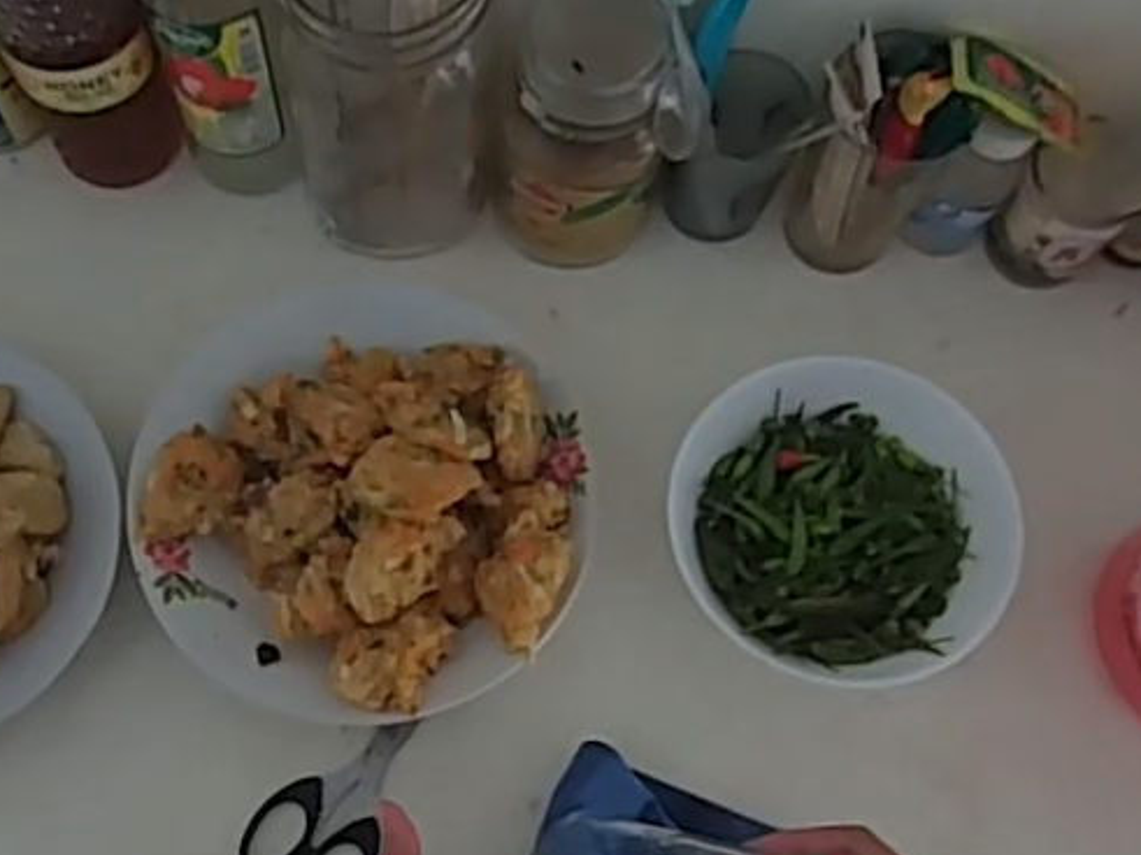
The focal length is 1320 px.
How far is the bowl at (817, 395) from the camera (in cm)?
58.9
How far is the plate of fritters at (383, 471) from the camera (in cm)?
59.0
